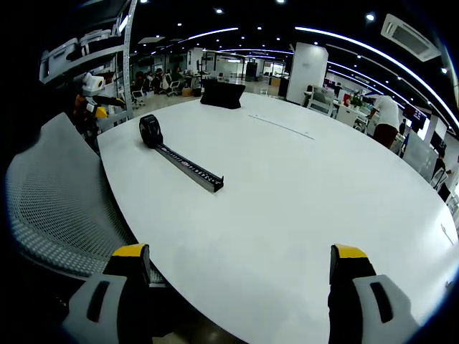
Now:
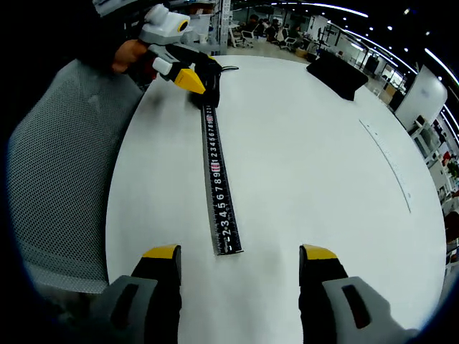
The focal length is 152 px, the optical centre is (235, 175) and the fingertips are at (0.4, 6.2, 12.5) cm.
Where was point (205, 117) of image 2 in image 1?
[162, 150]
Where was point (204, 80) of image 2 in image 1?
[151, 128]
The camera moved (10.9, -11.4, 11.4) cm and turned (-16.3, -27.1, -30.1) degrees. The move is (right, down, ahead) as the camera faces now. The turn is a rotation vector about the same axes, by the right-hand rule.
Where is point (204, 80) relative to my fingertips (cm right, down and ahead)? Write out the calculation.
In image 1: (151, 128)
Lens distortion: too large to triangulate
Depth by eye ~ 22.2 cm
Right of the camera ~ -5.3 cm
Down from the camera ~ -16.4 cm
From the fingertips = (right, down, depth) - fingertips = (-5.3, -16.4, 22.2) - (0.4, 6.2, 12.5) = (-5.7, -22.6, 9.7) cm
Between the fingers? no
